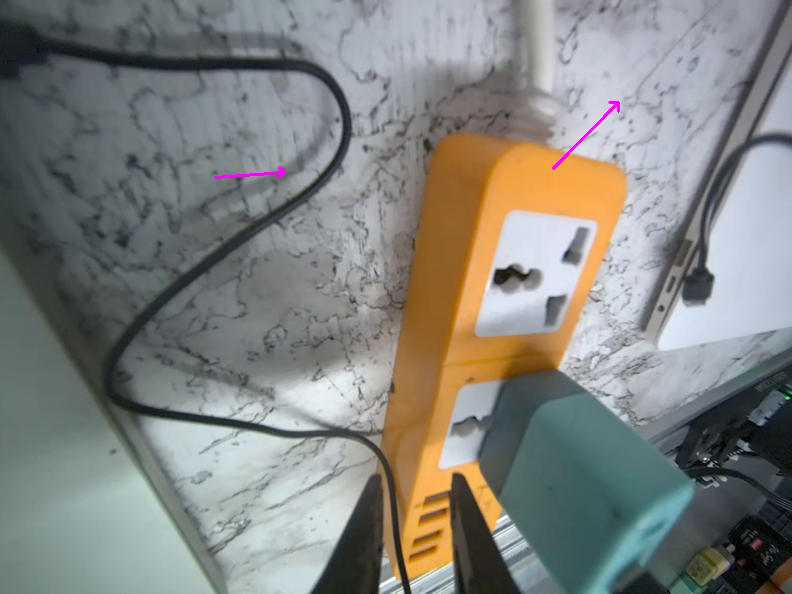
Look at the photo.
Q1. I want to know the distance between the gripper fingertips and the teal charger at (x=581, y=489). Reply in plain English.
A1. About 4.5 cm from the teal charger at (x=581, y=489).

